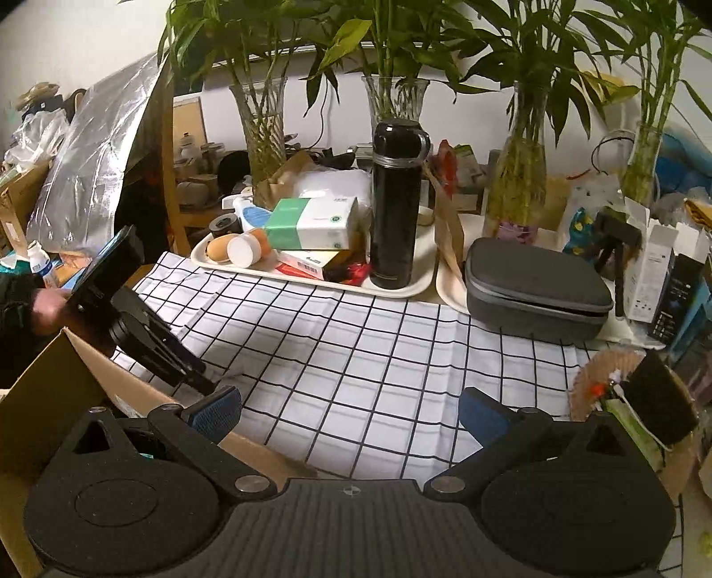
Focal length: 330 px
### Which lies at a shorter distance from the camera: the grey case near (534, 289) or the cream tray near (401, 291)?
The grey case

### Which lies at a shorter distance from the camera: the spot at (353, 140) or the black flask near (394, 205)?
The black flask near (394, 205)

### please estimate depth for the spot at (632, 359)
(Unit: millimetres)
Roughly 337 mm

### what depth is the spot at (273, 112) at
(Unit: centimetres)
Roughly 53.6 cm

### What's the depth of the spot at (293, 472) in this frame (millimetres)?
Roughly 144 mm

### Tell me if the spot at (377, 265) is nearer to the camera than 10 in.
No

